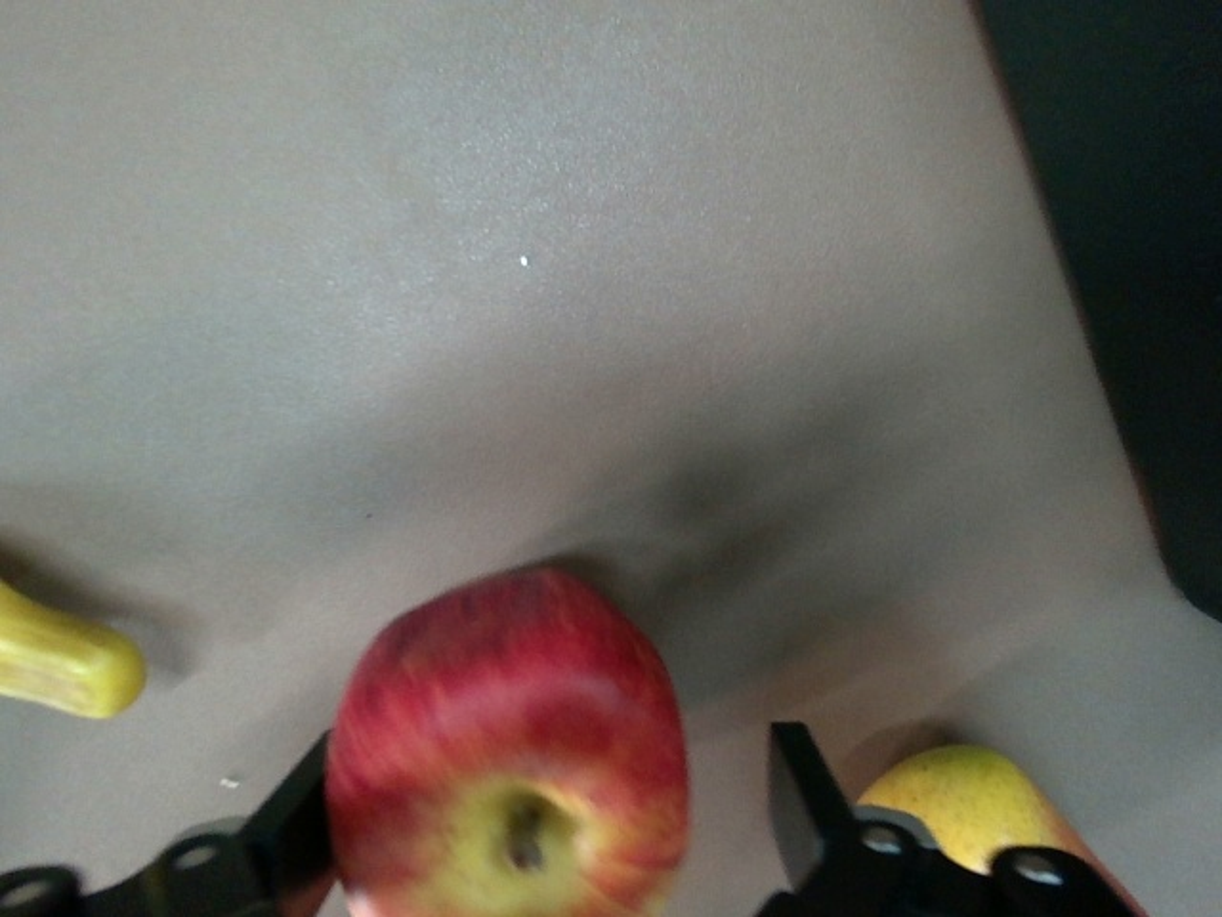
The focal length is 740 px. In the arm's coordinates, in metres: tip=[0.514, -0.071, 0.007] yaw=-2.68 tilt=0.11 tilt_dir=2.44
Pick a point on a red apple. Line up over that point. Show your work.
Red apple: at (508, 757)
Going straight down, the gripper lands at: (570, 746)
Error right in the picture ≈ -0.008 m
Error up in the picture ≈ 0.025 m
Picture right, in the arm's axes = (cos(yaw), sin(yaw)) = (cos(-2.68), sin(-2.68)) = (-0.895, -0.445)
Picture up, in the arm's axes = (-sin(yaw), cos(yaw)) = (0.445, -0.895)
Move = error right · picture right + error up · picture up = -0.008 · (-0.895, -0.445) + 0.025 · (0.445, -0.895) = (0.018, -0.019) m
Goal = tip + move = (0.514, -0.071) + (0.018, -0.019) = (0.532, -0.090) m
Distance to move = √(0.018² + (-0.019)²) = 0.026 m
Lined up to begin with (within 0.02 m)? 0.026 ≥ 0.02, so no
